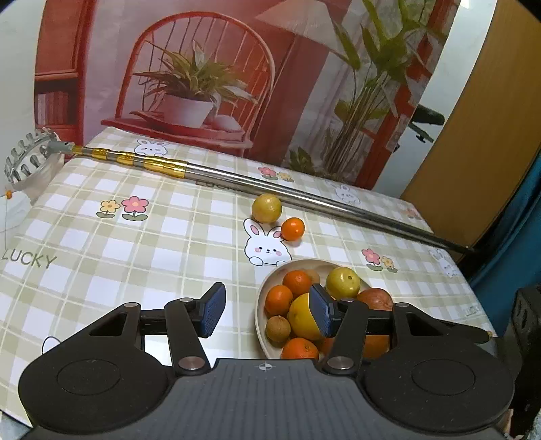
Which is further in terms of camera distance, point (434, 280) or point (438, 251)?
point (438, 251)

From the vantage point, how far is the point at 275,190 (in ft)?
1.471

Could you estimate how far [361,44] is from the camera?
541 mm

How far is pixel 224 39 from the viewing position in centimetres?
49.9

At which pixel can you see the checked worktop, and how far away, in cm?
[118, 250], 27.1 cm

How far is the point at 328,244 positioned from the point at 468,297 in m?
0.401

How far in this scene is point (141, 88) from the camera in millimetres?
540

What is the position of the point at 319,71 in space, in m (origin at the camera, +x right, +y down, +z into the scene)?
(0.148, -0.432, 0.595)

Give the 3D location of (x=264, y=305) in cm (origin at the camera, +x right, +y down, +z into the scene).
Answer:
(-0.2, 8.6, 27.1)

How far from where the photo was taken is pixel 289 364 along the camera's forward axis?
0.060 m

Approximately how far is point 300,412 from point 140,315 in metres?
0.070

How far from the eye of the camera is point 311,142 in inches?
29.64

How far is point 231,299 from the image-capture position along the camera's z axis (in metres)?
0.280

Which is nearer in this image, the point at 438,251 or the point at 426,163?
the point at 438,251

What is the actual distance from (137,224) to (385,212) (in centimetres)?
56.0

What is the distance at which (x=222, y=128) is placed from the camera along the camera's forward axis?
2.221 ft

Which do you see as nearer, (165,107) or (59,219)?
(59,219)

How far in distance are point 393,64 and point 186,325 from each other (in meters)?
0.849
